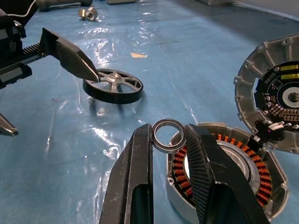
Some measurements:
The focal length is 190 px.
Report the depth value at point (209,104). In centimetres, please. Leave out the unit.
24.1
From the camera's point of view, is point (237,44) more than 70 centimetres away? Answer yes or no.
No.
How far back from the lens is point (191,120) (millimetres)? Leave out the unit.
220
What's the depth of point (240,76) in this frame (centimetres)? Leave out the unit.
15.6
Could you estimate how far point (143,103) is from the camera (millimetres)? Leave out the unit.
247
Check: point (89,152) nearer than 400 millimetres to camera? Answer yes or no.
Yes.
